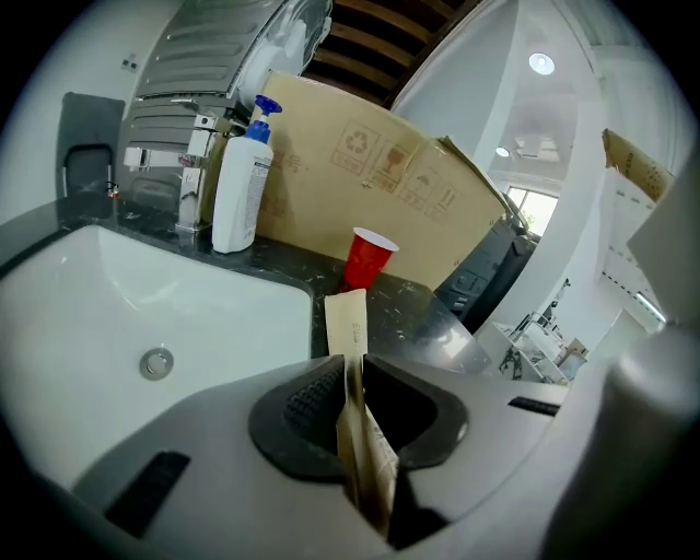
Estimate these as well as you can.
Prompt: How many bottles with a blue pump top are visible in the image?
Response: There is one bottle with a blue pump top.

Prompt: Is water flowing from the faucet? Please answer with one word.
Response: No

Prompt: The spot at pixel (363, 225) or the white pump bottle @ (241, 185), farther from camera?
Response: the spot at pixel (363, 225)

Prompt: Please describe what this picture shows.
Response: A gripper holds a thin piece of cardboard-like material in front of a dark countertop with a white sink, a metal faucet, a white pump bottle, a red cup and a large cardboard box.

